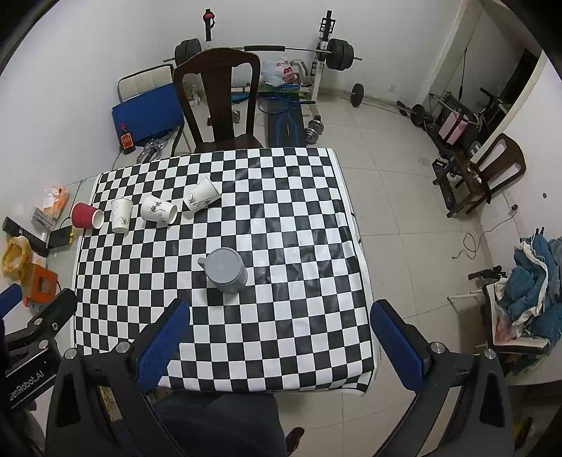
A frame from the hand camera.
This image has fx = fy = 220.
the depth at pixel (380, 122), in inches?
78.2 in
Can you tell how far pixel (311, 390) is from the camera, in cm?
41.9 cm
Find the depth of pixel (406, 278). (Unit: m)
1.286 m
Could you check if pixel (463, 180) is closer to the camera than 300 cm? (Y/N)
Y
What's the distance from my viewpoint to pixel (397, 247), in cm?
137.5 cm
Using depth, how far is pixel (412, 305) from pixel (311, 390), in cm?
114.1 cm
